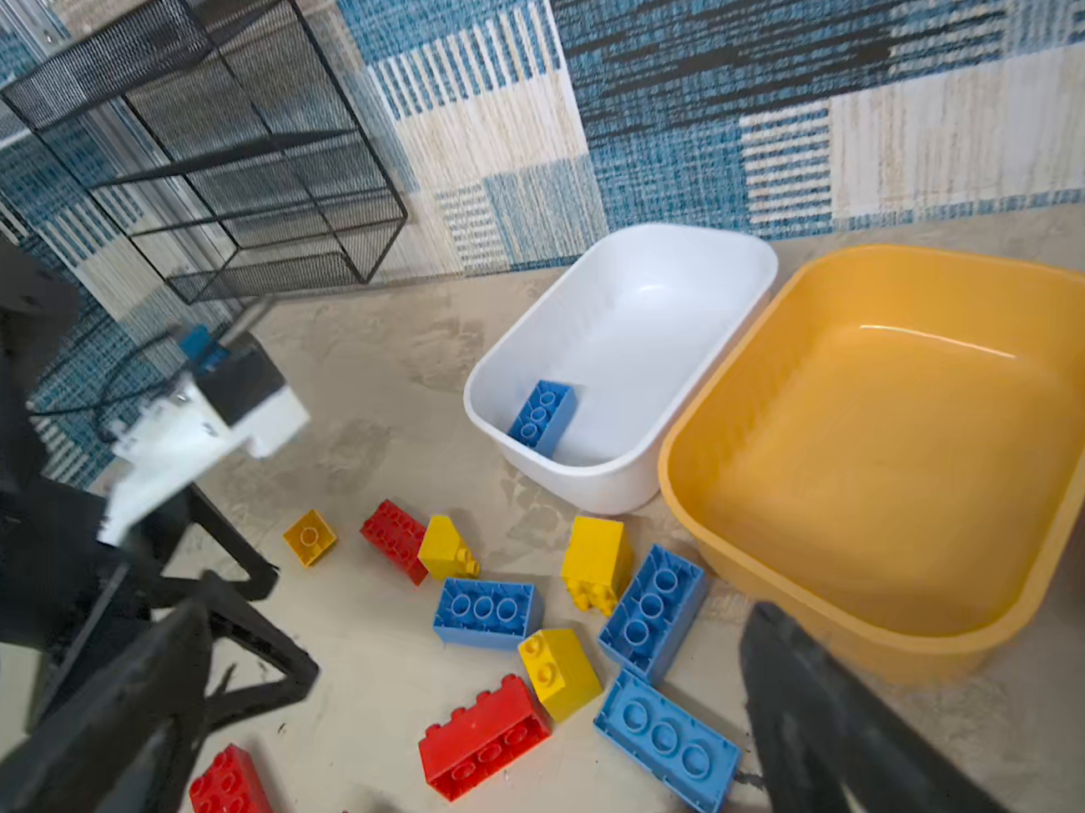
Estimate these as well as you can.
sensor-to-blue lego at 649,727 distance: 0.287 meters.
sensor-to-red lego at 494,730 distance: 0.291 meters.
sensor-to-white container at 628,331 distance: 0.511 meters.
